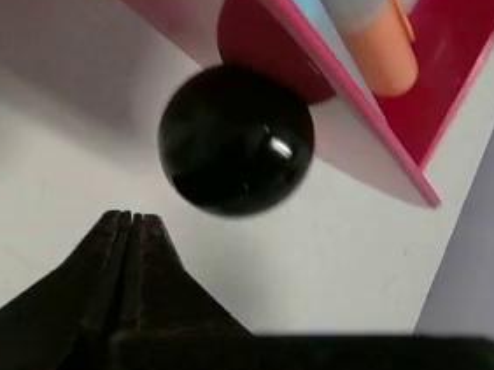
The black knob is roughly 0.028 m across.
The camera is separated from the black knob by 0.122 m.
